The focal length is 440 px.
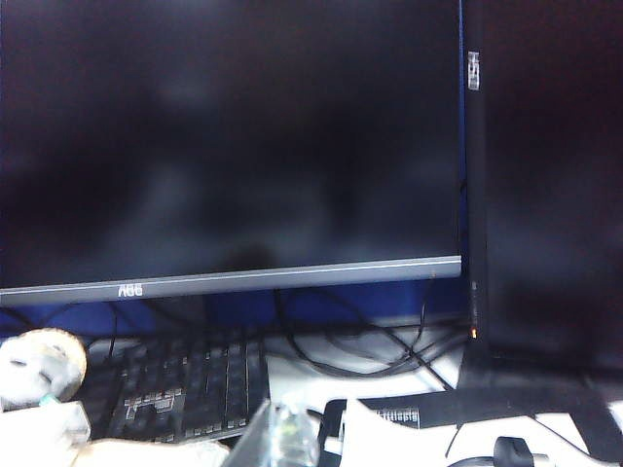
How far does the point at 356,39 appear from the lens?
1.190ft

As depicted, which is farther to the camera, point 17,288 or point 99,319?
point 99,319

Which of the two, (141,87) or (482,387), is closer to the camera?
(141,87)

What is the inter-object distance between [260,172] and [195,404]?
221 millimetres

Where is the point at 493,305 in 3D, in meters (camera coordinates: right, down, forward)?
(0.172, 0.071, 0.434)

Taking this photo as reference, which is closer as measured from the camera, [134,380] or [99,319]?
[134,380]

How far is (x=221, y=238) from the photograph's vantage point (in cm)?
41.3

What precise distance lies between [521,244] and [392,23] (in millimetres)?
222

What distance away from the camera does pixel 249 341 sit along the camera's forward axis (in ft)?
1.60

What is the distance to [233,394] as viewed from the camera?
1.362 ft

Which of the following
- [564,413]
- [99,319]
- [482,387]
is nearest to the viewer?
[564,413]

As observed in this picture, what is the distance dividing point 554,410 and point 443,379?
104 millimetres

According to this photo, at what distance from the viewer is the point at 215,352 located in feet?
1.55

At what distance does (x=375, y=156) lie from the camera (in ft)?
1.28

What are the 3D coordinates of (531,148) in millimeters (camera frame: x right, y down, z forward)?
(177, -70, 369)

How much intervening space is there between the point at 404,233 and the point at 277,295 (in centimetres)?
23.5

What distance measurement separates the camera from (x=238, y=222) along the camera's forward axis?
1.338ft

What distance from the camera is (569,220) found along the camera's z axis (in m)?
0.38

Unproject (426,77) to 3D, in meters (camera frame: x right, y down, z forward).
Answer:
(0.091, -0.129, 0.370)

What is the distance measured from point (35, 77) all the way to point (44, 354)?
24.3 cm

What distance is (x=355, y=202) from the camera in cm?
40.1

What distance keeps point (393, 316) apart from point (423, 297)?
0.157ft

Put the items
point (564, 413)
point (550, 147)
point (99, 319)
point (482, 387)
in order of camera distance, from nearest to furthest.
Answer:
point (550, 147)
point (564, 413)
point (482, 387)
point (99, 319)
